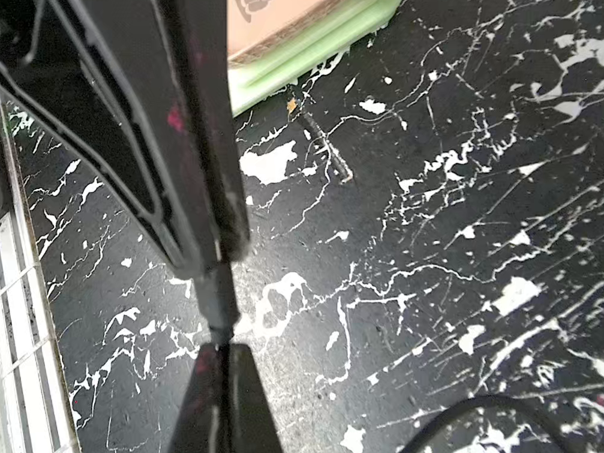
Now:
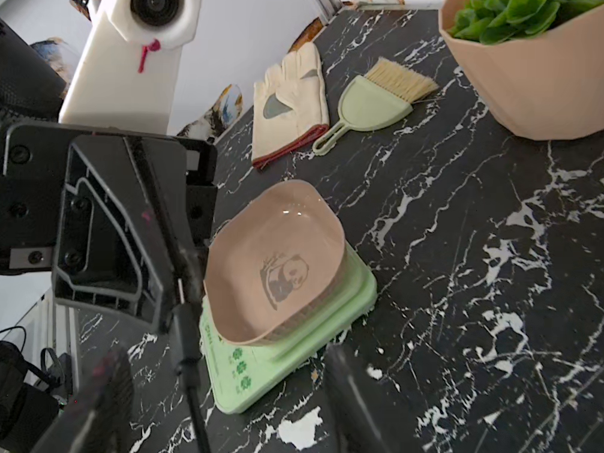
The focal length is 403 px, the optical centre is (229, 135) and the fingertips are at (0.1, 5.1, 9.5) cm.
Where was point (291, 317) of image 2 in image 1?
[277, 32]
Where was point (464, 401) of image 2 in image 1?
[496, 147]
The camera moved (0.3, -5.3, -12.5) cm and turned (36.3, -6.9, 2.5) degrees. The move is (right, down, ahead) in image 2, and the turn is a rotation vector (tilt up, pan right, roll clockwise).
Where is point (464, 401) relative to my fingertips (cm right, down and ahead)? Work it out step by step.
Same point in image 1: (496, 147)
Lens distortion: small
Without the rotation = (496, 147) rotated by (-36.3, 6.9, -2.5) degrees = (670, 450)
Disparity in x = 670 - 464 = 206 px
Pixels from centre = 670 - 229 = 441 px
Depth = (focal length * move right - pixels from centre * move ahead) / disparity = (403 * 0.3 - 441 * (-12.5)) / 206 = (120.9 - (-5512.5)) / 206 = 5633.4 / 206 = 27.3 cm
Right of the camera ~ 16.0 cm
Down from the camera ~ 16.8 cm
From the fingertips = (right, down, depth) - fingertips = (16.0, 16.8, 27.3) - (0.1, 5.1, 9.5) = (15.9, 11.7, 17.8) cm
Between the fingers? no
